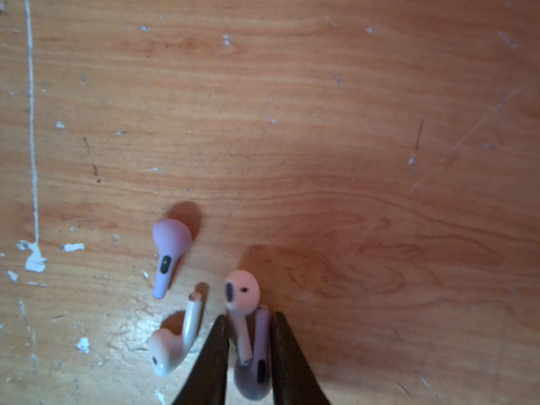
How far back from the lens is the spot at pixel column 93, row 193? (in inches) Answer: approx. 3.8in
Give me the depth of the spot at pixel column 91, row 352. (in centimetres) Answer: approx. 10.1cm
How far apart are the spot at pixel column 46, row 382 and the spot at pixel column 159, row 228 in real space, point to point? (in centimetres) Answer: approx. 9.6cm
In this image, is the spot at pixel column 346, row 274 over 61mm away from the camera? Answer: yes
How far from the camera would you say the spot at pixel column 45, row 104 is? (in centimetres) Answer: approx. 9.5cm
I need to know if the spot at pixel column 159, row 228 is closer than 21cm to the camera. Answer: yes
